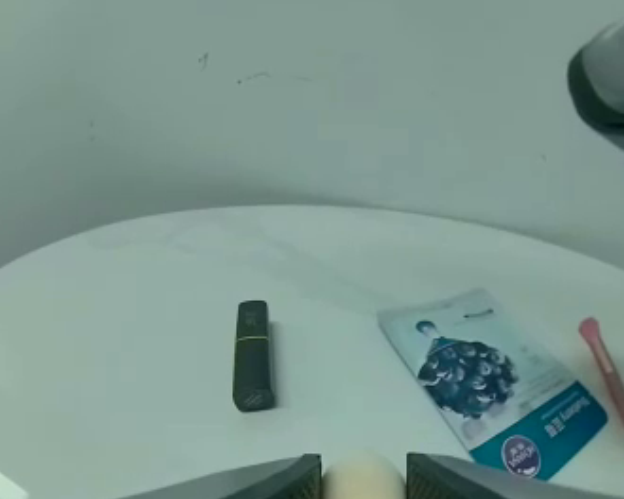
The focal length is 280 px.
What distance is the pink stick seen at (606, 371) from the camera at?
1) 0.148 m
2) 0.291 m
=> 1)
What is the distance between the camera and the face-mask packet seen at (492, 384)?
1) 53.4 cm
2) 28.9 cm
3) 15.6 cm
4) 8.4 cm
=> 3)
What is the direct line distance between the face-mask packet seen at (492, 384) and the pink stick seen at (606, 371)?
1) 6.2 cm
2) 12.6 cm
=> 2)
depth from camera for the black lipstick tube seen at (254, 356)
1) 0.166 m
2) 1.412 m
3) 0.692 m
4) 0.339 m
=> 1)
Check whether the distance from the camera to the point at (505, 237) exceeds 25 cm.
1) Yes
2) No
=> 1)
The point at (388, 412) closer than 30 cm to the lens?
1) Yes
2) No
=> 1)
